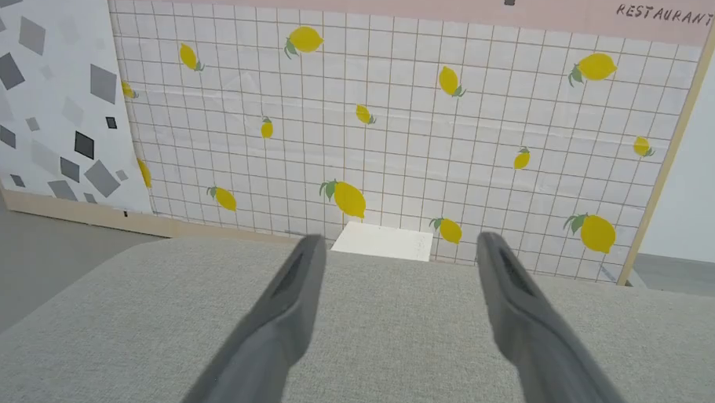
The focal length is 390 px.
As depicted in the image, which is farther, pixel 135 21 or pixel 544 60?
pixel 135 21

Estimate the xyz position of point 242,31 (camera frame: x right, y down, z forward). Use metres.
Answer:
(-0.246, -0.367, 0.857)

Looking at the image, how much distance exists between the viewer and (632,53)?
2.279 ft

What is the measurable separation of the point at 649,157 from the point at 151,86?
3.724ft

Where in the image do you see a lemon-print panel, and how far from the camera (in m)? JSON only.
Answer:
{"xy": [395, 108], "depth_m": 0.844}

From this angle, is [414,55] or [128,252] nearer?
[128,252]

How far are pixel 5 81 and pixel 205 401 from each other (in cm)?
139.0

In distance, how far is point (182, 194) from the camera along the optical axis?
1071 mm

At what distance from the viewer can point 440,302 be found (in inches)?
13.97

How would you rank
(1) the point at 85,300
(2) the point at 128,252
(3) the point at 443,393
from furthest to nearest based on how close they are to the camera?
1. (2) the point at 128,252
2. (1) the point at 85,300
3. (3) the point at 443,393

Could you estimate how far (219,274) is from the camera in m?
0.402

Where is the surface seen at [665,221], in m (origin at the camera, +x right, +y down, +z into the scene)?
(0.825, 0.050, 0.954)

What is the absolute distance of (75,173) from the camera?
1.131m

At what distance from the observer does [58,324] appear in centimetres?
33.6

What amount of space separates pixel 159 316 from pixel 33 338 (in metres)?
0.098

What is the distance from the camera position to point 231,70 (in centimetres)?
89.9

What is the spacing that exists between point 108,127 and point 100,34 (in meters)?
0.226

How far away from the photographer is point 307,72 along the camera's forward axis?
86.0 cm
